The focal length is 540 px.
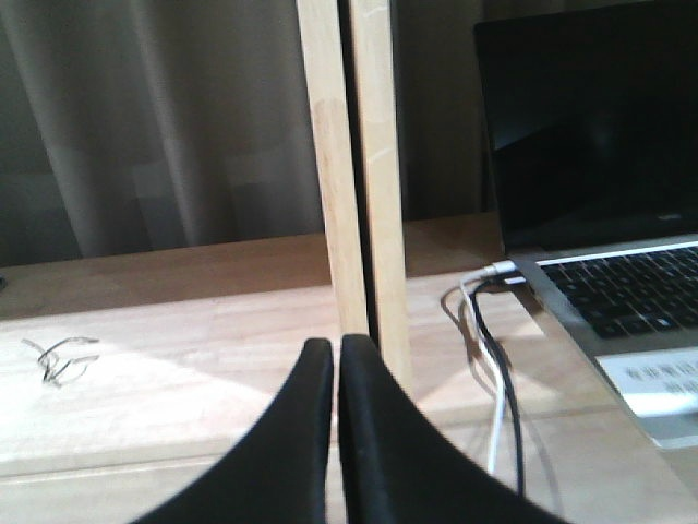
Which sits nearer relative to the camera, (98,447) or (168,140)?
(98,447)

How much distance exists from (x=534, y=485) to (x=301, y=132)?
43.9 centimetres

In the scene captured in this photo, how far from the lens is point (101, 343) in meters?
0.449

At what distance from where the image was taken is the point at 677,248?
467mm

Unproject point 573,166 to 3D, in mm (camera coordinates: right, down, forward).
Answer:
(215, -65, 495)

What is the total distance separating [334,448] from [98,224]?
0.631 meters

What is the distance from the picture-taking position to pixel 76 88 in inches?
23.77

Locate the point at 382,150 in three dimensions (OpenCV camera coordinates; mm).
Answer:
(23, -45, 275)

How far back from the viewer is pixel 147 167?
0.646 meters

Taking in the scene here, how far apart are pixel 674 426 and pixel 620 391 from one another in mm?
33

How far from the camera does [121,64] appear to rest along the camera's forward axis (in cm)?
59.9

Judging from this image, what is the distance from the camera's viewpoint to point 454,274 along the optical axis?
19.44 inches

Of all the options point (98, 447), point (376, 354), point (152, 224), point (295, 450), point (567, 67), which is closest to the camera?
point (295, 450)

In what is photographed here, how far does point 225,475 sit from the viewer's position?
0.222 feet

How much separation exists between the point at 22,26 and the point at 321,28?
0.475m

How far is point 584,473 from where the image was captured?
37.1cm

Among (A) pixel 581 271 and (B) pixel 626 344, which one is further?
(A) pixel 581 271
